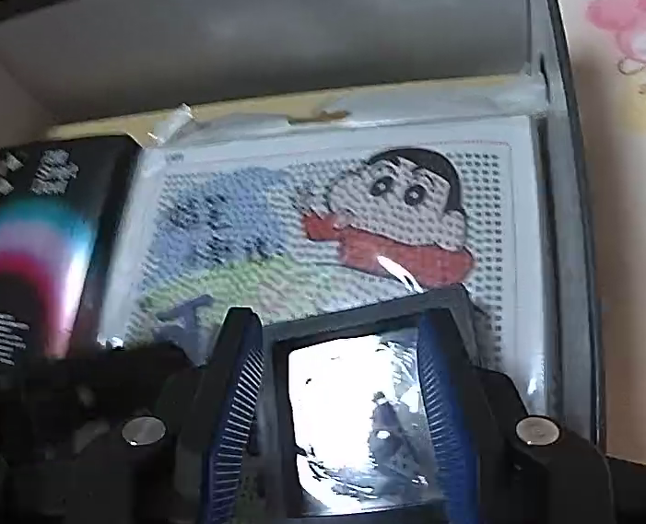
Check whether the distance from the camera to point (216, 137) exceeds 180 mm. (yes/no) yes
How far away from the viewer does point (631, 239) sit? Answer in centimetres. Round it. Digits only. 18
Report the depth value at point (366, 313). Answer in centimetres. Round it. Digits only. 17
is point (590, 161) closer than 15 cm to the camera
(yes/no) no
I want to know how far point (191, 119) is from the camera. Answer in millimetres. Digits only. 247
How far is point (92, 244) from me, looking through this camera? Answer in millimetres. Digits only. 227
